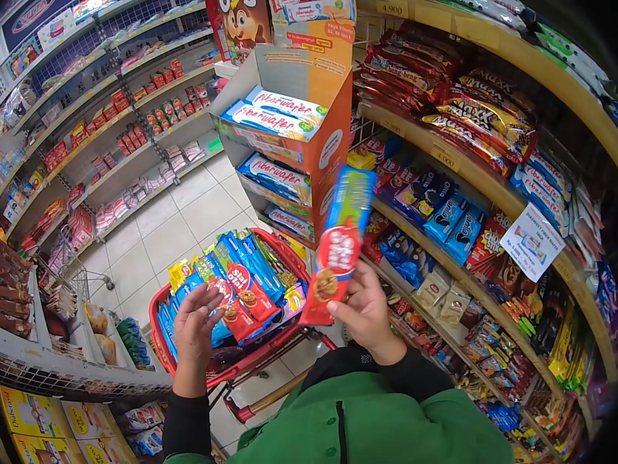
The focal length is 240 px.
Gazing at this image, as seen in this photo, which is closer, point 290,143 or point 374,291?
point 290,143

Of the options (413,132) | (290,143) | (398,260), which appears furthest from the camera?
(398,260)

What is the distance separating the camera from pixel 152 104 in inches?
51.51

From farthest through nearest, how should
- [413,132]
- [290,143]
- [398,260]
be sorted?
1. [398,260]
2. [413,132]
3. [290,143]

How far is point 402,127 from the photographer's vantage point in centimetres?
34.8

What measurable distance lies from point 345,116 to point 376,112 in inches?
5.64

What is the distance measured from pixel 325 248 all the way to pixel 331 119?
139 mm

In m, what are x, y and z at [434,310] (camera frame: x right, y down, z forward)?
(0.371, 0.226, 0.599)

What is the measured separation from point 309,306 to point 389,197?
1.095 feet

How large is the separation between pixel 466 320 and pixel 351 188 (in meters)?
0.594

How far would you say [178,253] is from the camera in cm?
135.0

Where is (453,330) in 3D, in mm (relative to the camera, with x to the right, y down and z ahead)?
(427, 282, 553)

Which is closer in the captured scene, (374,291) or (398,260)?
(374,291)

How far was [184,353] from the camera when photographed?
253 millimetres

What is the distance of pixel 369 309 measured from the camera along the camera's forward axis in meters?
0.268

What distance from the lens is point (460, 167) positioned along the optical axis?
301 millimetres

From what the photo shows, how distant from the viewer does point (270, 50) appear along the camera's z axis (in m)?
0.248

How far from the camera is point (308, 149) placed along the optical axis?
0.741 ft

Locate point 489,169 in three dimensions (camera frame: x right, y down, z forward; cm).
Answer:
(25.9, -8.8, 25.8)

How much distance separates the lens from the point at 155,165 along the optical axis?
161.9cm

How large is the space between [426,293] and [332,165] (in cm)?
49.2

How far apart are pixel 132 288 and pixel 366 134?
5.009 feet

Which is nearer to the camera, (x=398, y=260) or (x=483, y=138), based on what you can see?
(x=483, y=138)
